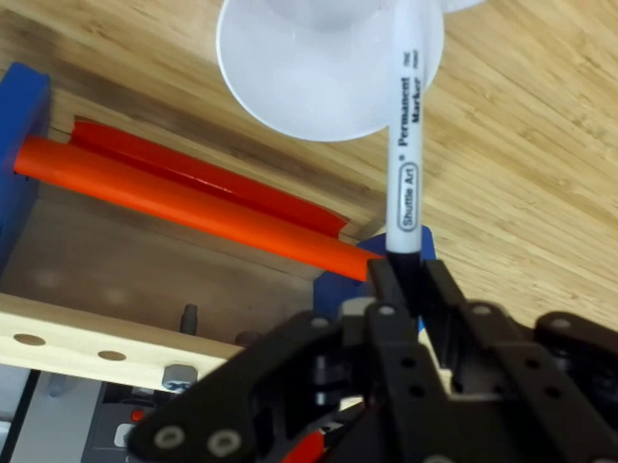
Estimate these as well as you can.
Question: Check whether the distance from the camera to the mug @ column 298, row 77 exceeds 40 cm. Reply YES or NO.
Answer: NO

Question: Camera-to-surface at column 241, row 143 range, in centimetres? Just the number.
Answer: 29.4

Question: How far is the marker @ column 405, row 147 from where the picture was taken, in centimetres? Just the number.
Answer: 16.1

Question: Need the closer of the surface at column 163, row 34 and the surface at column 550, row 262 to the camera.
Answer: surface at column 163, row 34

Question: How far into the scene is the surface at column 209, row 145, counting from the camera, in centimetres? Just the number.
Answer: 29.5

